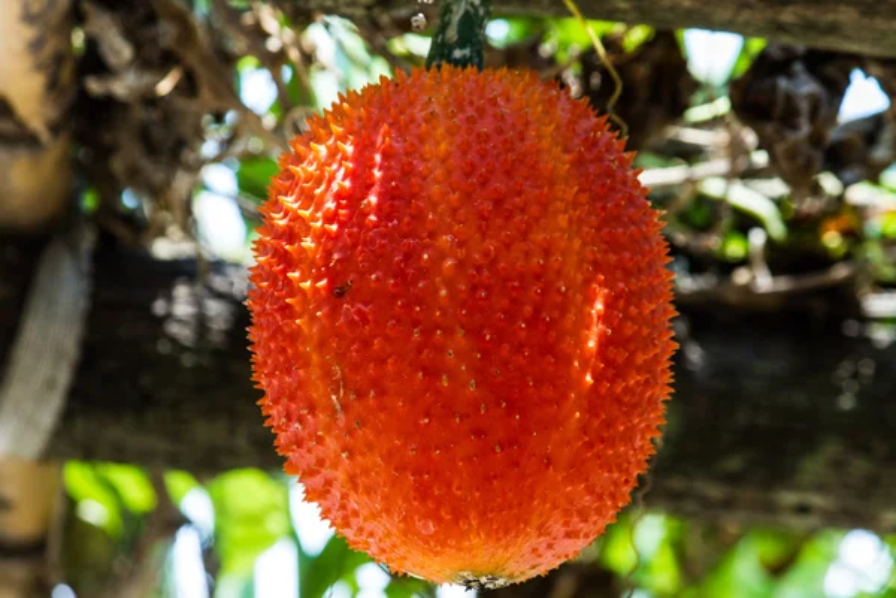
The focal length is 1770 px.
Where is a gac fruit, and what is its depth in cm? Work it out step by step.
Pixel: (463, 322)
Edges: (441, 71), (486, 586)
Size in pixels = sqrt((486 - 441)^2 + (586 - 71)^2) = 517 px
True size ≈ 14.5 cm
Depth = focal length * true size / size in pixels = 1770 * 14.5 / 517 = 49.6 cm
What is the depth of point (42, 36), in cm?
64.7
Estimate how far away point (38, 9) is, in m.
0.64
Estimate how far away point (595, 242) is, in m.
0.50
